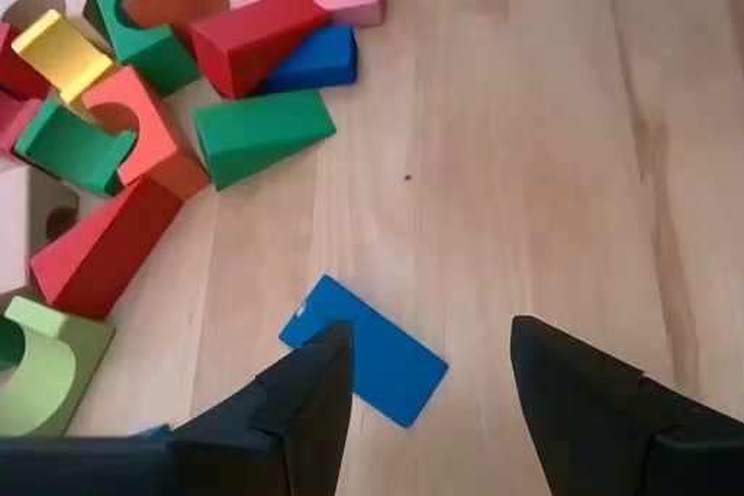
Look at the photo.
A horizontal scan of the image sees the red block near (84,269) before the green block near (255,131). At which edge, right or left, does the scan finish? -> Right
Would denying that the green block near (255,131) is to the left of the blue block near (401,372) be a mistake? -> Yes
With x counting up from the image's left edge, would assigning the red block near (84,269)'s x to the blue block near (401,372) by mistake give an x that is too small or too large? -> Too small
